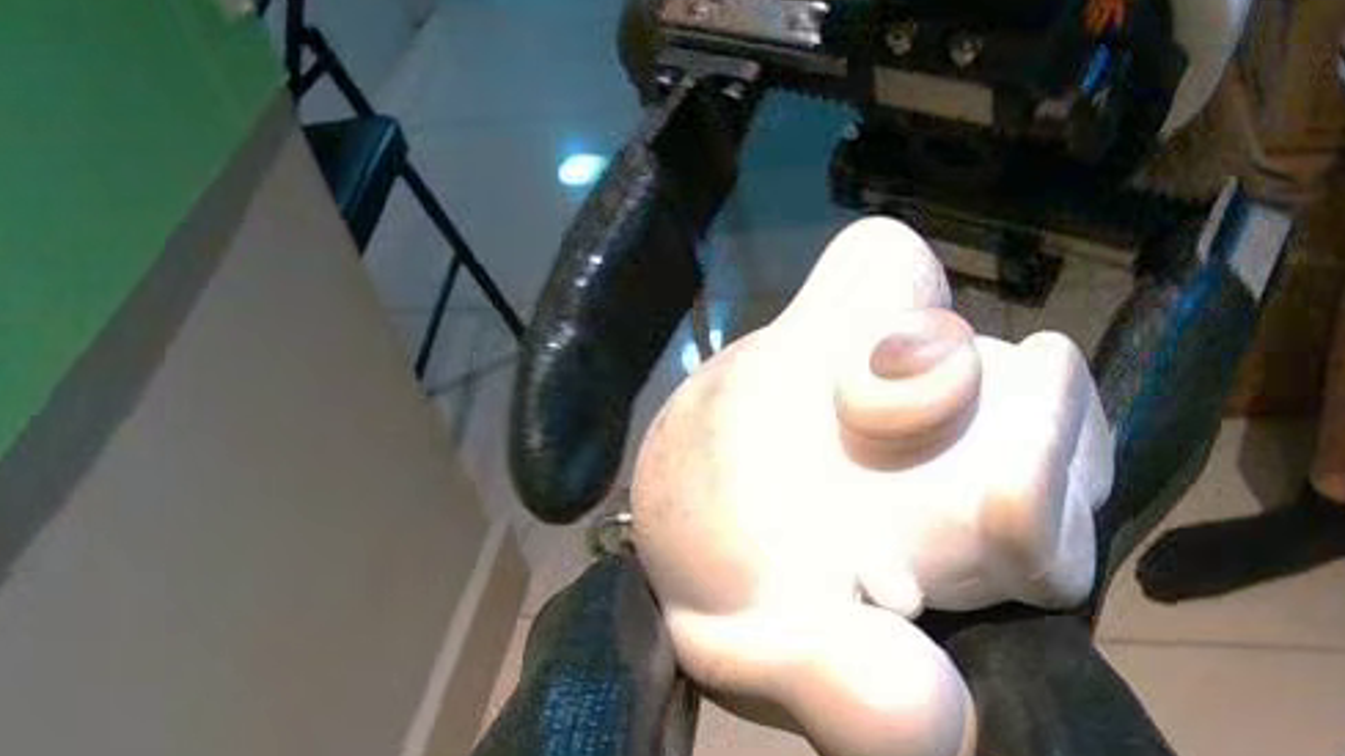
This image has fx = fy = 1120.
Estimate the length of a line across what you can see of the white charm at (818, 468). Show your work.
Actual size ≈ 3.3 cm
Edge pixels: (688, 382), (1018, 601)
Size in pixels = √((1018 - 688)² + (601 - 382)²) = 396 px
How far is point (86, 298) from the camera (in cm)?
61.7
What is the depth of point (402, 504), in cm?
97.0
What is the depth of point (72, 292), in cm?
60.8
